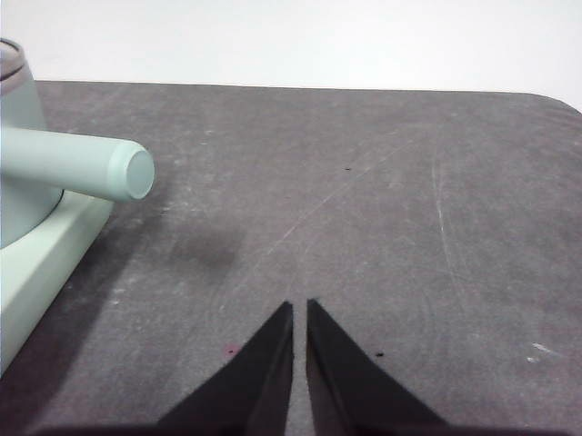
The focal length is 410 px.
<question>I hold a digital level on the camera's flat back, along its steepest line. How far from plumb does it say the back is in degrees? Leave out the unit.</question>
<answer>35</answer>
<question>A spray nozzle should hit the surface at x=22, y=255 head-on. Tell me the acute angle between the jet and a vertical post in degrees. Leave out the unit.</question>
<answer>3</answer>
